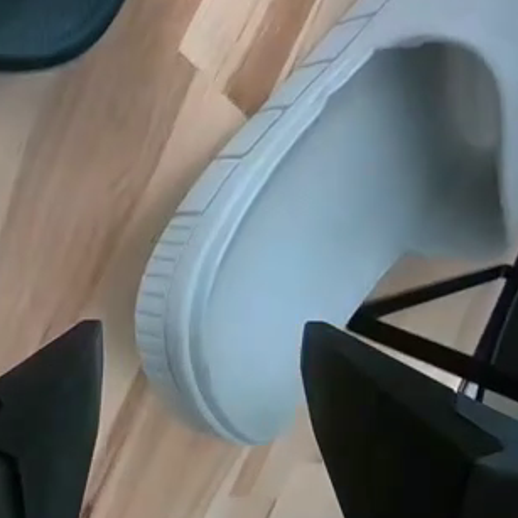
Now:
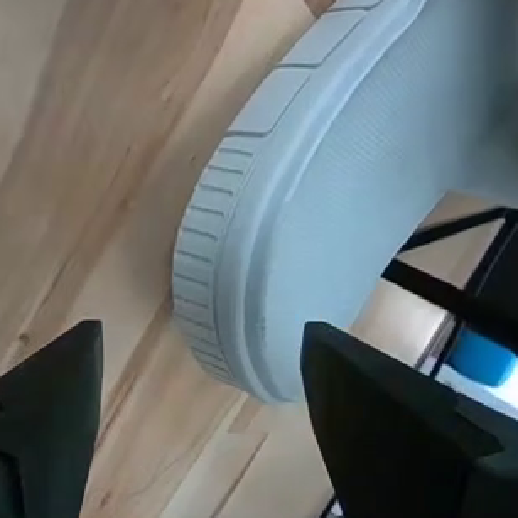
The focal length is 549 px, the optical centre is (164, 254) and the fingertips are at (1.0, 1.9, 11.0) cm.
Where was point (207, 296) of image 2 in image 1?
[161, 345]
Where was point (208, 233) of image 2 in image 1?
[158, 293]
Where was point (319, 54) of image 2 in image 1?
[246, 146]
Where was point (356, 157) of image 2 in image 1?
[298, 226]
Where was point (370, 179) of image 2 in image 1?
[317, 245]
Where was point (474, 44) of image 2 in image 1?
[400, 125]
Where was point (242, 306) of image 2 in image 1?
[187, 349]
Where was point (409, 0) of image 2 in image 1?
[314, 98]
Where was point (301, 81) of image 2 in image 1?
[230, 168]
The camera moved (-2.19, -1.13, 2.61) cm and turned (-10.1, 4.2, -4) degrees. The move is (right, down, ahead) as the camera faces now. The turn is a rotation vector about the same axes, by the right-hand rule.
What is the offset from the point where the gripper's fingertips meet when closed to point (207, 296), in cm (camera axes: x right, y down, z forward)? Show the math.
Same point in image 1: (161, 345)
Lens distortion: small
Without the rotation = (161, 345) rotated by (10.1, -4.2, 4) degrees = (118, 246)
Parallax in x = 118 - 207 = -89 px
Pixels from centre = 118 - 164 = -46 px
Depth = (focal length · move right - pixels from centre · move ahead) / parallax = (549 · (-2.19) - (-46) · 2.61) / (-89) = (-1202.31 - (-120.06)) / (-89) = -1082.25 / (-89) = 12.2 cm
Right of the camera = (x - centre x) · depth / focal length = (207 - 164) · 12.2 / 549 = 1.0 cm
Down from the camera = (y - centre y) · depth / focal length = (296 - 254) · 12.2 / 549 = 0.9 cm
From the fingertips = (right, down, depth) - fingertips = (1.0, 0.9, 12.2) - (1.0, 1.9, 11.0) = (0.0, -1.0, 1.2) cm
Between the fingers? maybe
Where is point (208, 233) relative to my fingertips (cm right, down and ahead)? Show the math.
Same point in image 1: (158, 293)
Lens distortion: small
Without the rotation = (158, 293) rotated by (10.1, -4.2, 4) degrees = (118, 194)
Parallax in x = 118 - 208 = -90 px
Pixels from centre = 118 - 164 = -46 px
Depth = (focal length · move right - pixels from centre · move ahead) / parallax = (549 · (-2.19) - (-46) · 2.61) / (-90) = (-1202.31 - (-120.06)) / (-90) = -1082.25 / (-90) = 12.0 cm
Right of the camera = (x - centre x) · depth / focal length = (208 - 164) · 12.0 / 549 = 1.0 cm
Down from the camera = (y - centre y) · depth / focal length = (233 - 254) · 12.0 / 549 = -0.5 cm
From the fingertips = (right, down, depth) - fingertips = (1.0, -0.5, 12.0) - (1.0, 1.9, 11.0) = (0.0, -2.4, 1.0) cm
Between the fingers? no
